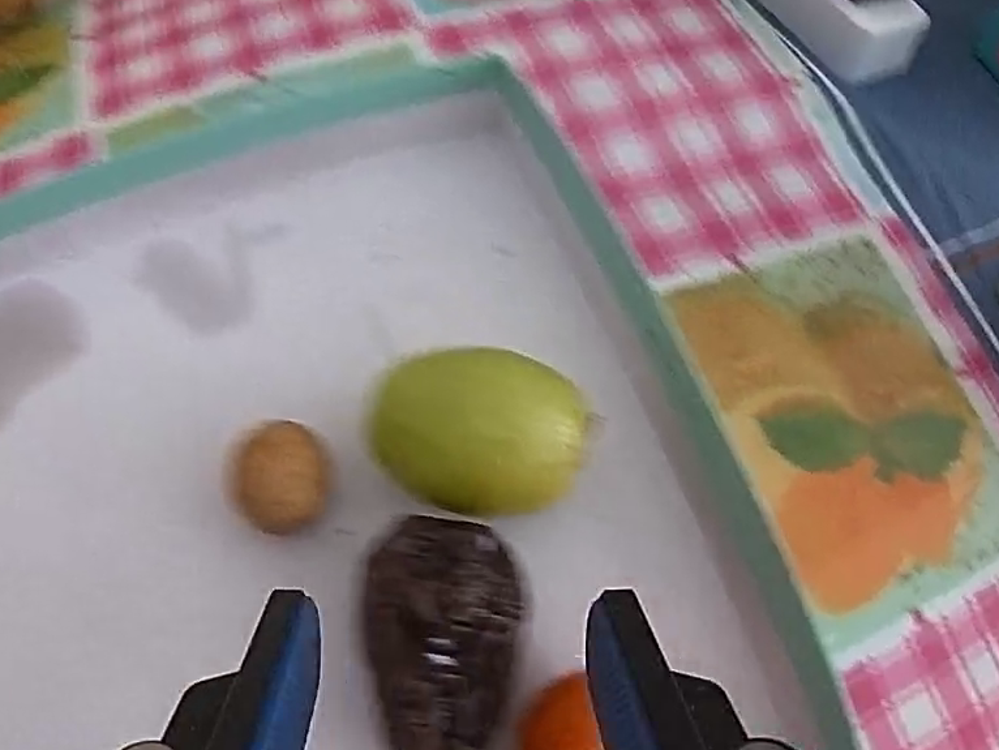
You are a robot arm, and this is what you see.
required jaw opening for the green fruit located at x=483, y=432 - 4.8 centimeters
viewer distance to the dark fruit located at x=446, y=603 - 15.6 centimeters
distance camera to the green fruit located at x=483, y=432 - 16.8 centimeters
